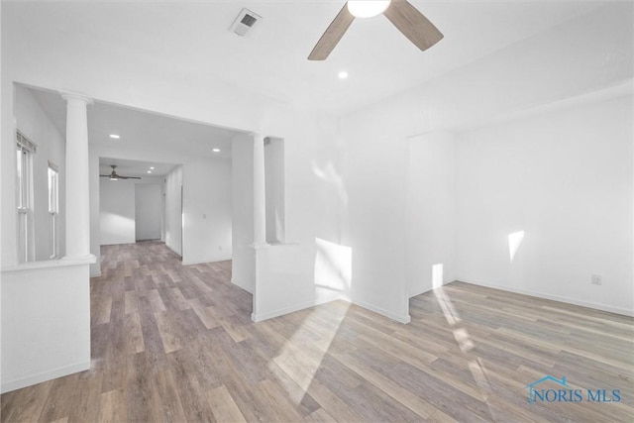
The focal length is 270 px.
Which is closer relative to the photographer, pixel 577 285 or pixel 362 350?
pixel 362 350

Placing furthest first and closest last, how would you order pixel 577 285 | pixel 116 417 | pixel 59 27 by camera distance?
1. pixel 577 285
2. pixel 59 27
3. pixel 116 417

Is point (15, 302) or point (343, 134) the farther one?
point (343, 134)

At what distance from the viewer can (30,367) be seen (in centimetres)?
211

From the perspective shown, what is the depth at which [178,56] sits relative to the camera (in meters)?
2.56

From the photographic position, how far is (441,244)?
476 cm

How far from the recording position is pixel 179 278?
17.3ft

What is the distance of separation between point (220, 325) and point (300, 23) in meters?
3.20

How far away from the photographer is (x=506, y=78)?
7.90ft

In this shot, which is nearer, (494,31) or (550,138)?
(494,31)

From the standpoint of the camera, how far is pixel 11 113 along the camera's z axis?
2.07m

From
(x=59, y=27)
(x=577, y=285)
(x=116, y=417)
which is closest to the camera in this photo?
(x=116, y=417)

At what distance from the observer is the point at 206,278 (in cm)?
529

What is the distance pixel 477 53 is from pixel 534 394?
287 cm

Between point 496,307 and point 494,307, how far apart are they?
0.03 meters

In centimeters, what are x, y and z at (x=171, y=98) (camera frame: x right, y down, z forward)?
(-149, -116, 277)

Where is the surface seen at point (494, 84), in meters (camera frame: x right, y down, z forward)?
(1.64, -1.17, 2.48)

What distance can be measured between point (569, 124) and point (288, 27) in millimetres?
4117

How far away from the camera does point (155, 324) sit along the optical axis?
3.23 meters

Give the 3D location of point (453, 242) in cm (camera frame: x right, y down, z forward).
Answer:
(254, 57, 503)

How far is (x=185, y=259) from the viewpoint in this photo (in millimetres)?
6543

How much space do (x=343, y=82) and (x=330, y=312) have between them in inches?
113

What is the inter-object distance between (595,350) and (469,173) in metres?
3.03
